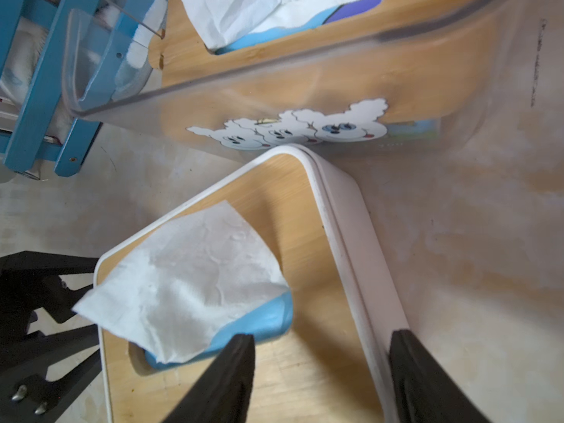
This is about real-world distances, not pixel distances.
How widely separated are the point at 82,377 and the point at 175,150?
177mm

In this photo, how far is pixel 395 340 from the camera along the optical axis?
8.6cm

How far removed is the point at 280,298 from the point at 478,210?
110 millimetres

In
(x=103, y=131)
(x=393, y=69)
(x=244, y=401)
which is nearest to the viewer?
(x=393, y=69)

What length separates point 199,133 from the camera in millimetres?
133

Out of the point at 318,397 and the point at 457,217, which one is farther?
the point at 457,217

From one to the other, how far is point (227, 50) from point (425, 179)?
128 millimetres

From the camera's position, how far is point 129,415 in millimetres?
158

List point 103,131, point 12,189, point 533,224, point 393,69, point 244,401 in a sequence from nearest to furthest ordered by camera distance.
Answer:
1. point 393,69
2. point 244,401
3. point 533,224
4. point 103,131
5. point 12,189

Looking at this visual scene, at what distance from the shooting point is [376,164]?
154 millimetres

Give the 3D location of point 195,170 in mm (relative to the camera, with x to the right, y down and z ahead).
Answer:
(-76, -35, 247)

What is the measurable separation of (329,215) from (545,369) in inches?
4.85

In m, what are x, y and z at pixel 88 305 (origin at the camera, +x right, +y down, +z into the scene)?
(-0.075, 0.035, 0.116)

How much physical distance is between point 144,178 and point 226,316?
0.755ft

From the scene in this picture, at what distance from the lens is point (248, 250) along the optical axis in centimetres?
11.3

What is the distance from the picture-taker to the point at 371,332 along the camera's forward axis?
0.301ft

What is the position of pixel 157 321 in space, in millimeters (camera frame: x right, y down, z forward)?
(-47, 40, 110)

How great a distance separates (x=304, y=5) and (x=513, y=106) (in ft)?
0.381

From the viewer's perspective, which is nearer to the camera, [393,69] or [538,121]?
[393,69]

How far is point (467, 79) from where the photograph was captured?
0.071 m

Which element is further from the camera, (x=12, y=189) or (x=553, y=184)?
(x=12, y=189)

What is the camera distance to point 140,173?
11.56 inches

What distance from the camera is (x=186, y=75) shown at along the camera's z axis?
0.155 meters
